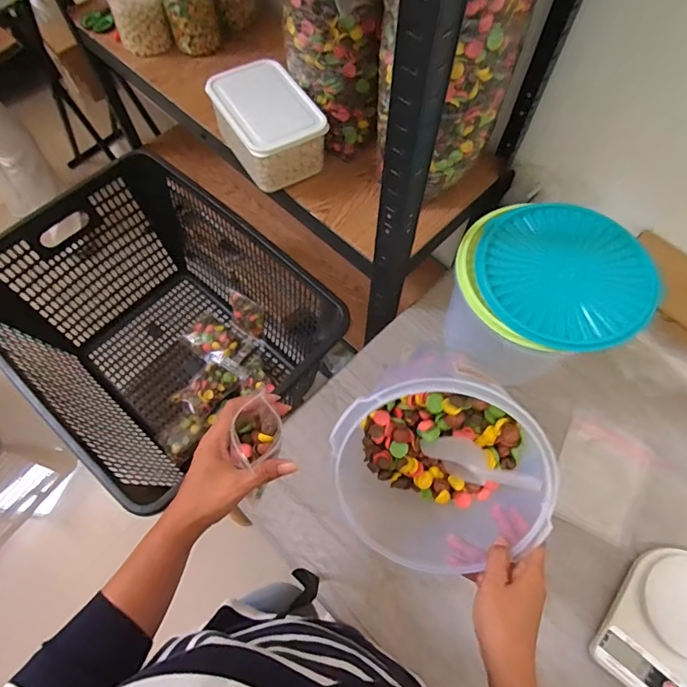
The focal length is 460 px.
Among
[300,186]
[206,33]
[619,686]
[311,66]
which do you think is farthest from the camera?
[206,33]

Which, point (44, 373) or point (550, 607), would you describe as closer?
point (550, 607)

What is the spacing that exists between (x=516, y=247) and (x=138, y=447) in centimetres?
71.8

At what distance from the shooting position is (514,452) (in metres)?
0.514

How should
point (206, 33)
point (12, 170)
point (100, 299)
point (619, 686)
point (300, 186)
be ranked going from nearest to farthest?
point (619, 686) < point (300, 186) < point (206, 33) < point (100, 299) < point (12, 170)

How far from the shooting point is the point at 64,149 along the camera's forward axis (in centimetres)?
178.7

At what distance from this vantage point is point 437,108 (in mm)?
442

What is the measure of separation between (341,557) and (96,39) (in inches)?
41.13

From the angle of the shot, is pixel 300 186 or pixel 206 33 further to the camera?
pixel 206 33

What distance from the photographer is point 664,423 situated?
671 millimetres

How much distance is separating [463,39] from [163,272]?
81.4cm

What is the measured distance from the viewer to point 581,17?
59.8 centimetres

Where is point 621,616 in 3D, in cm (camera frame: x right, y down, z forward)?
(34.4, 33.8, 57.1)

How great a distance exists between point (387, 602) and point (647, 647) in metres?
0.314

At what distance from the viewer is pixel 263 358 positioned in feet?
3.348

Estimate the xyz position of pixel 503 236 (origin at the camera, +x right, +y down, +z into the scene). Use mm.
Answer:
(201, -136, 583)

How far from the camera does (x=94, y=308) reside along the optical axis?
39.34 inches

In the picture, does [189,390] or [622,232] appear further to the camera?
[189,390]

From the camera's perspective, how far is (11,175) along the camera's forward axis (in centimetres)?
139.7

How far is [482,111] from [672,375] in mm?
458

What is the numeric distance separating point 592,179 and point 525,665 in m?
0.647

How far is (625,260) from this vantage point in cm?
56.0

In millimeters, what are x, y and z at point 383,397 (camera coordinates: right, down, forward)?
(38, 50, 433)
